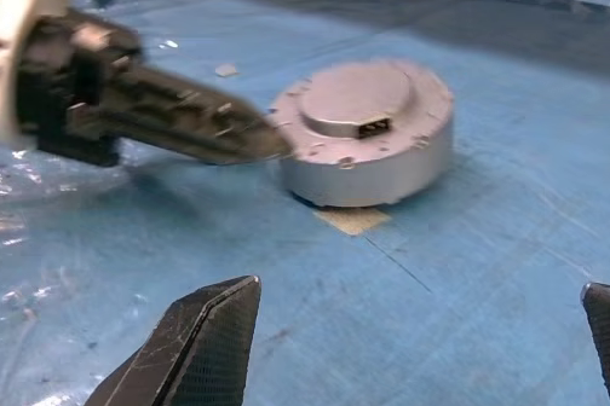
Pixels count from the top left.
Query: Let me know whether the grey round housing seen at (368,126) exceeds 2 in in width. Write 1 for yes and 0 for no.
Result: 1
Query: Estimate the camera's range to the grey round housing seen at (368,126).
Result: About 21.3 cm.
